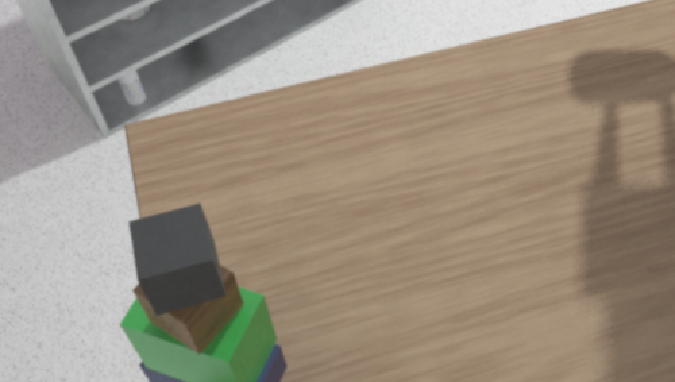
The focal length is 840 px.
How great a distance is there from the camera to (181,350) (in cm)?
50.0

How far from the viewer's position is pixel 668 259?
635mm

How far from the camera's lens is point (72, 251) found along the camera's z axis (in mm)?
1773

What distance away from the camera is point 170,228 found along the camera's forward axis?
44.8 cm

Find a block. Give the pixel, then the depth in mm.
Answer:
(176, 259), 436 mm

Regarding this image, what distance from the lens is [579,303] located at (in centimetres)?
62.0
